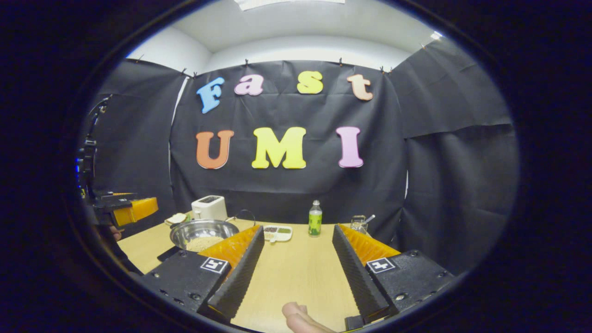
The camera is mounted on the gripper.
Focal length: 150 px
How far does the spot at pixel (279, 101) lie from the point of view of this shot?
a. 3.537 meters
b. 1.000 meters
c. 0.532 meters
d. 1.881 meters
b
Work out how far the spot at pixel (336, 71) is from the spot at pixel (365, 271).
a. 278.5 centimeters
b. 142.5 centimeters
b
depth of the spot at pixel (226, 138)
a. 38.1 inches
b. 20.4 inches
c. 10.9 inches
a
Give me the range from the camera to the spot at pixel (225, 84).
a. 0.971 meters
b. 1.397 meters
a
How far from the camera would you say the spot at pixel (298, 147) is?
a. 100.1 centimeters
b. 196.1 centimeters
a
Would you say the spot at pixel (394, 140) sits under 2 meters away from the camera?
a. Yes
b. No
a
